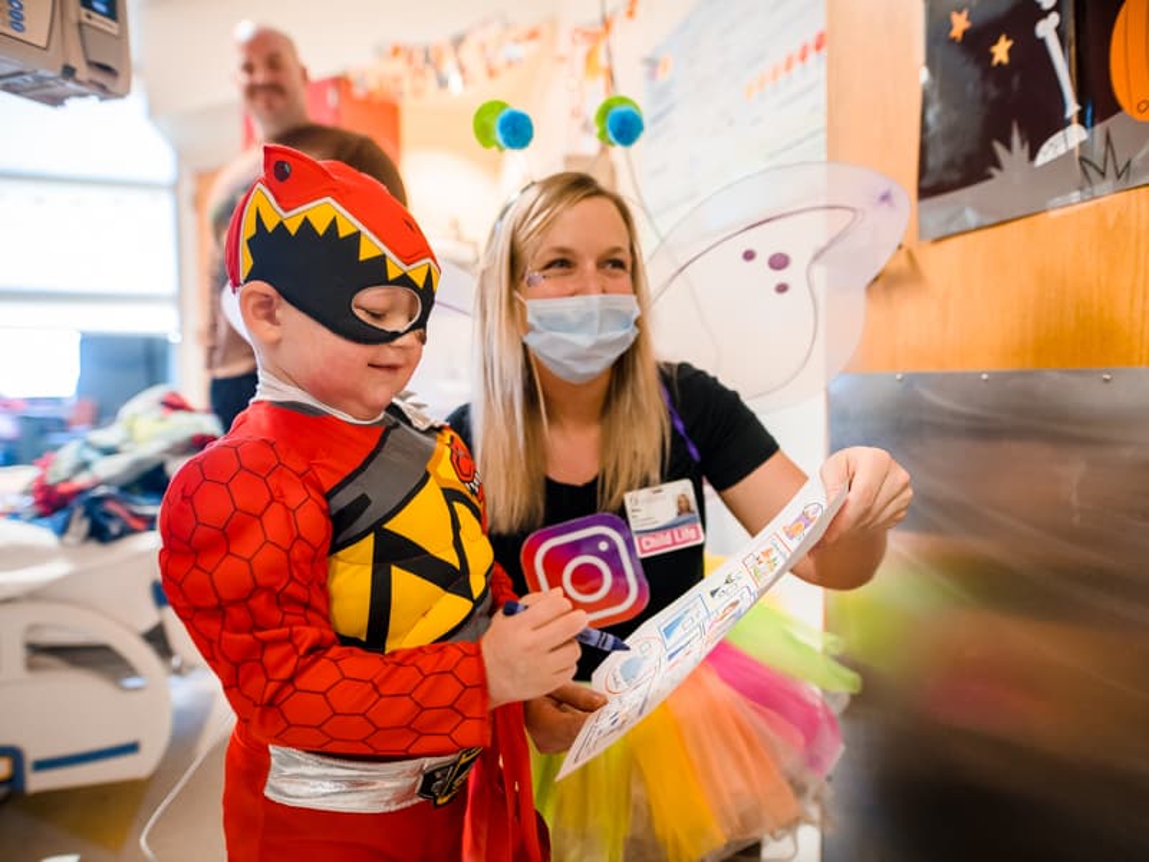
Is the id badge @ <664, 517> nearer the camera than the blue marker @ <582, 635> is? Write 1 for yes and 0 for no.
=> 0
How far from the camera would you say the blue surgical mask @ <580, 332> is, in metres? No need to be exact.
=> 1.10 metres.
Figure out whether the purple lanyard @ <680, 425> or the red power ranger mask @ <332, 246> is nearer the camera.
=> The red power ranger mask.
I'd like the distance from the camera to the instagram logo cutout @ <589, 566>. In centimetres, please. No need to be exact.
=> 111 centimetres.
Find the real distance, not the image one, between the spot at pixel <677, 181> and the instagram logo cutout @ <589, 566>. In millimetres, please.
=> 680 millimetres.
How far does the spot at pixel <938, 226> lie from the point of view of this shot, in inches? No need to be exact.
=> 47 inches.
